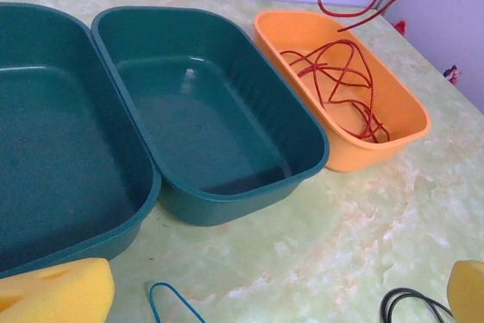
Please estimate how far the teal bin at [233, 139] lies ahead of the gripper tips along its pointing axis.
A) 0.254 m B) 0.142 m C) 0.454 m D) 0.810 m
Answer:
A) 0.254 m
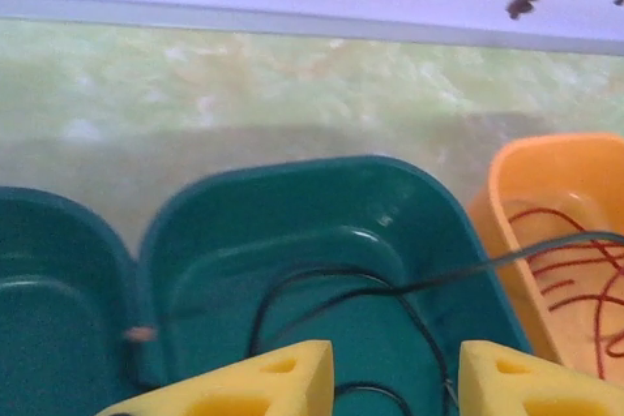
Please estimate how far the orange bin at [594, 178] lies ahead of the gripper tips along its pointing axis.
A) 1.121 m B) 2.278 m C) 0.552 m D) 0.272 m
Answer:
D) 0.272 m
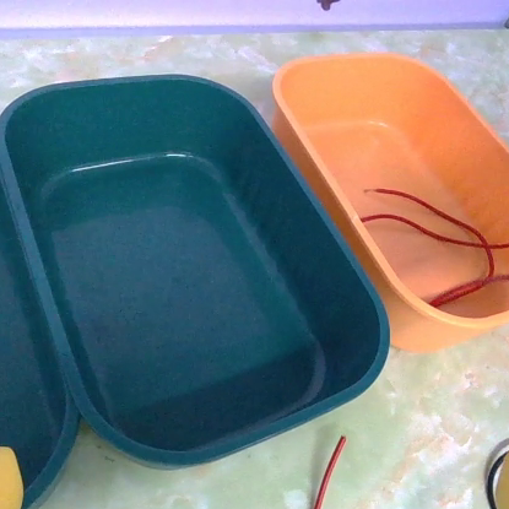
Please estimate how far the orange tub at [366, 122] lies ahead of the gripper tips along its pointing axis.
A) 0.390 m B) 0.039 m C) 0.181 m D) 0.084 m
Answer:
A) 0.390 m
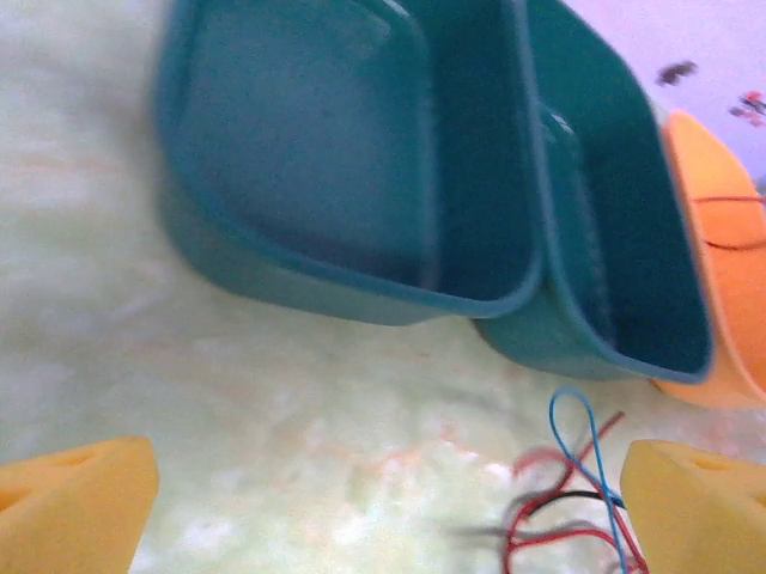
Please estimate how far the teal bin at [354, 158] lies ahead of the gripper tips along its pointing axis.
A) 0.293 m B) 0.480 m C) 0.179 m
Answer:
C) 0.179 m
